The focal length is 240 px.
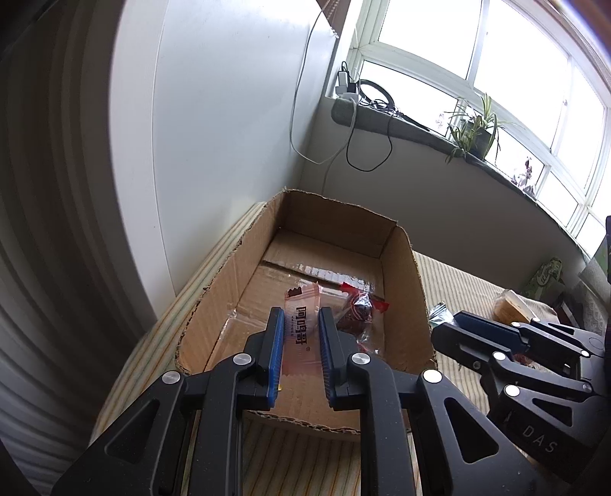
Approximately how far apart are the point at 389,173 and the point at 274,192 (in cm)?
38.6

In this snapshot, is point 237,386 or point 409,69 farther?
point 409,69

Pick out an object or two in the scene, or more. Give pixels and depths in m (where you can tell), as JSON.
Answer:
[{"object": "pink wafer packet", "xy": [302, 328], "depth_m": 0.113}, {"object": "open cardboard box", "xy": [404, 290], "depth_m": 0.230}, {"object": "clear red-edged wrapper", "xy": [356, 312]}]

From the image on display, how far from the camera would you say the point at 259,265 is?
0.870 feet

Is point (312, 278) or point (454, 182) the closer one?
point (312, 278)

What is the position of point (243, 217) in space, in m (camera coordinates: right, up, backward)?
(-0.090, 0.056, -0.357)

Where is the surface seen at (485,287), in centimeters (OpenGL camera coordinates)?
(35.4, -6.5, -34.5)

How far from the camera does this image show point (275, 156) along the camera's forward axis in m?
0.421

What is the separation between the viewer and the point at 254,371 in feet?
0.251

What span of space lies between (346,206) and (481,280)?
1.055 ft

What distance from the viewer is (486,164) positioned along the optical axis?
21.66 inches

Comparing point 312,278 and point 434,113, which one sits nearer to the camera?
point 312,278

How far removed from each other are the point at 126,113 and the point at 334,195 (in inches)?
27.52

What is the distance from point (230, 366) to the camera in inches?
2.93

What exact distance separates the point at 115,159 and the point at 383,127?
0.688 m

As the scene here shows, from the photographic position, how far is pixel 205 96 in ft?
0.505

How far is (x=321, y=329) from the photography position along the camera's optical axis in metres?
0.102

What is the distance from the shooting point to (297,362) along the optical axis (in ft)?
0.334
